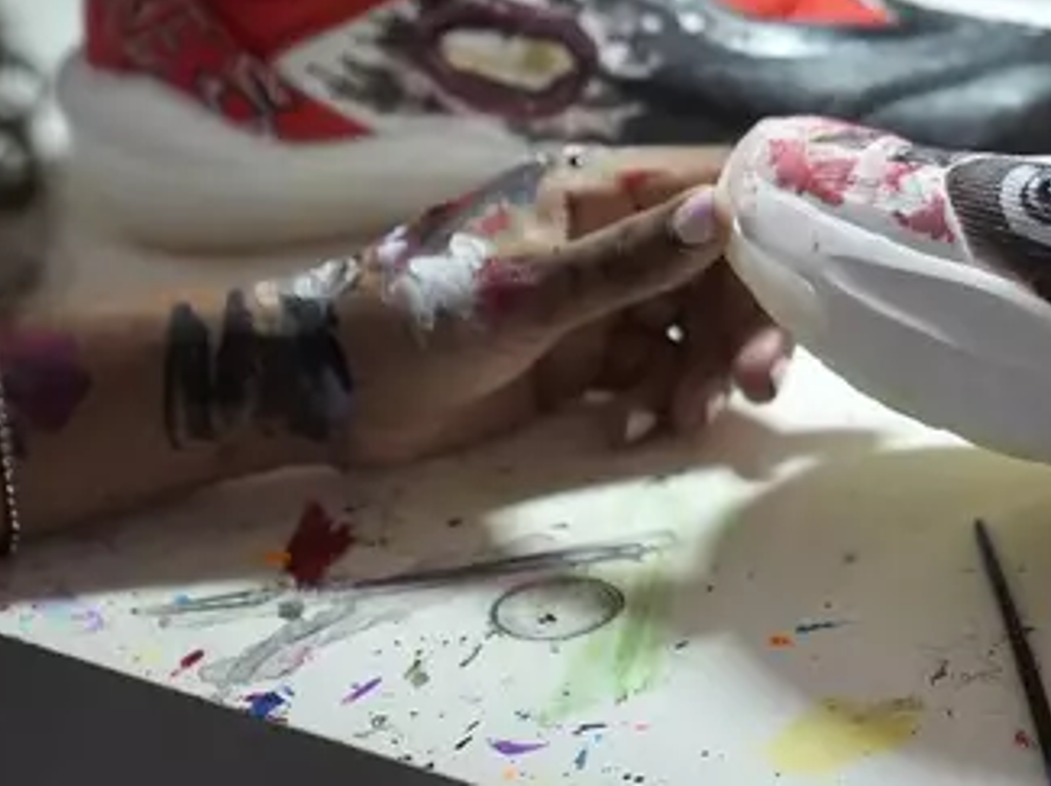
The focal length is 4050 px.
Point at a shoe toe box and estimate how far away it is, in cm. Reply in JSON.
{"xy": [842, 182], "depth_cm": 107.8}
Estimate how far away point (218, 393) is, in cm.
112.3
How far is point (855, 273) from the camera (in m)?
1.063
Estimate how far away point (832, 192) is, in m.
1.076
